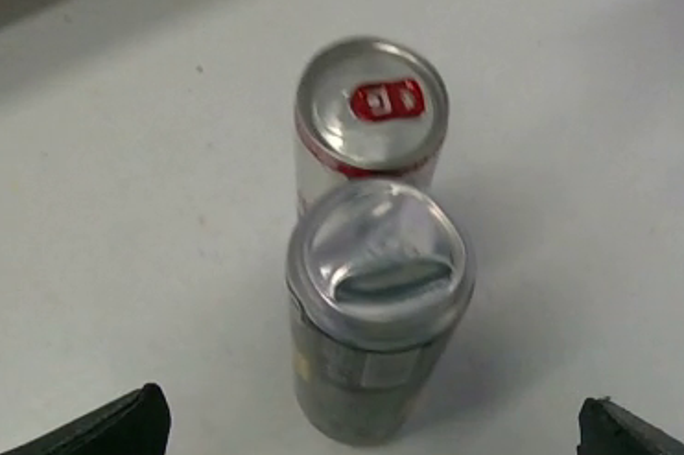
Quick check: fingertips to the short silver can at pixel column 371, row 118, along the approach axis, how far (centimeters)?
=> That'd be 12.2 centimeters.
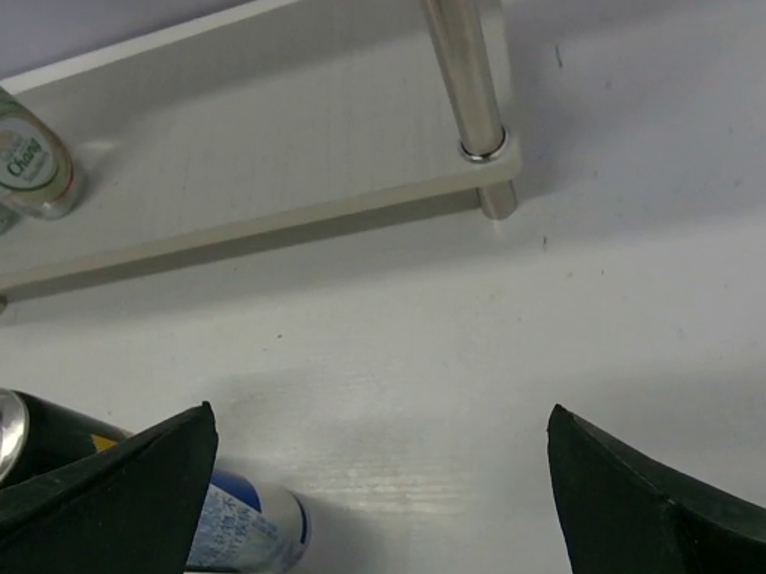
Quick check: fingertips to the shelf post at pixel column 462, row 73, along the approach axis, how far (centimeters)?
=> That'd be 21.0 centimeters.
